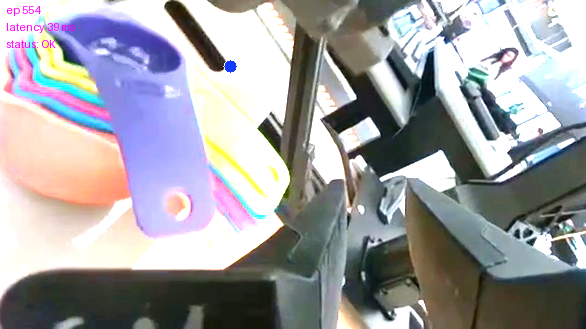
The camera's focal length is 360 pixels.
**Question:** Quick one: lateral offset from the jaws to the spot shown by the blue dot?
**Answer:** left by 3.8 inches

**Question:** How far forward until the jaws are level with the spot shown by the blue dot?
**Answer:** roughly 6.9 inches

